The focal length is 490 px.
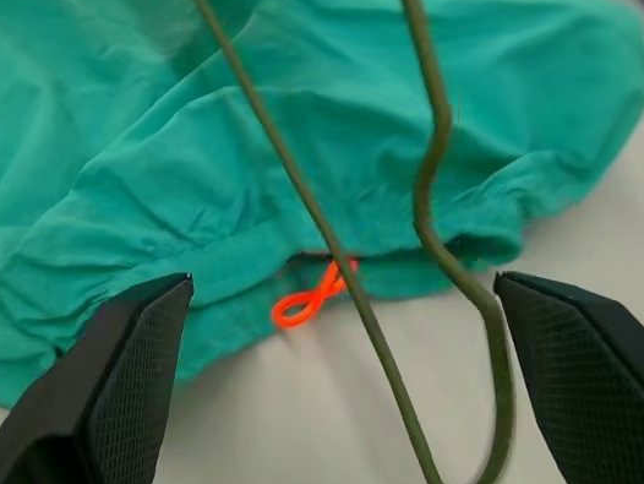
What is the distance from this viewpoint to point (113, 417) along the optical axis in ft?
0.20

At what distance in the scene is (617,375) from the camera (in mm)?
67

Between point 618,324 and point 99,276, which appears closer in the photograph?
point 618,324

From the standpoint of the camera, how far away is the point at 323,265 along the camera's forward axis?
0.22m

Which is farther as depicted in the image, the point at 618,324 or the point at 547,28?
the point at 547,28

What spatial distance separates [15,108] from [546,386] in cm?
22.6

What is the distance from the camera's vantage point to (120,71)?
0.23 m

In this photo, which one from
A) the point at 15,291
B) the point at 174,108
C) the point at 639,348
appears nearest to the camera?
the point at 639,348

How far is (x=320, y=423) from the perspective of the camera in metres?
0.20

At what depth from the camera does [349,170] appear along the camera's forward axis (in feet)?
0.76

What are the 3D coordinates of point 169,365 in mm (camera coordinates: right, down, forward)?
(-28, 23, 88)

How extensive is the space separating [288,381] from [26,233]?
11.7 centimetres

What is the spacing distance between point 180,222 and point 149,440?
0.13 m

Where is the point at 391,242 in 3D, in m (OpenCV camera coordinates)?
(0.033, 0.000, 0.231)

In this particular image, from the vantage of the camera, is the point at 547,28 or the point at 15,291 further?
the point at 547,28

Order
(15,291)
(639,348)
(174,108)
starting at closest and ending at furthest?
(639,348) → (15,291) → (174,108)

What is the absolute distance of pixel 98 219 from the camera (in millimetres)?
179

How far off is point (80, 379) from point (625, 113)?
0.31 meters

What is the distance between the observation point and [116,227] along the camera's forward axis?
0.18 metres

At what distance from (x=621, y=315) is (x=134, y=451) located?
0.08 m

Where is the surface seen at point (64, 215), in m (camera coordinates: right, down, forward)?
(-0.096, -0.010, 0.174)

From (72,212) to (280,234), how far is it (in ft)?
0.28

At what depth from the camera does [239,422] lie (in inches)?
7.45
